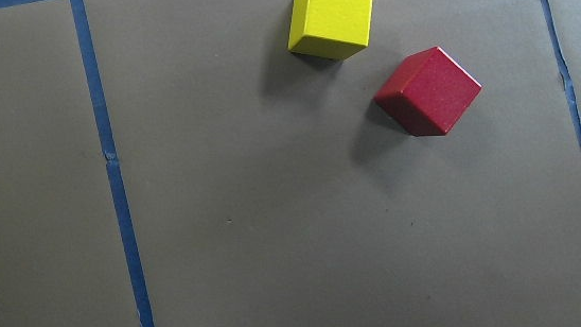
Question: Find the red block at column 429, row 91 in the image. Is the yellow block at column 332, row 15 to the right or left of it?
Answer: left

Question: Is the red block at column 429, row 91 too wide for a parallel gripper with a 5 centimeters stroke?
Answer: yes

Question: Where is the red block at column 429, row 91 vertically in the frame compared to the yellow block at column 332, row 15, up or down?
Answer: down

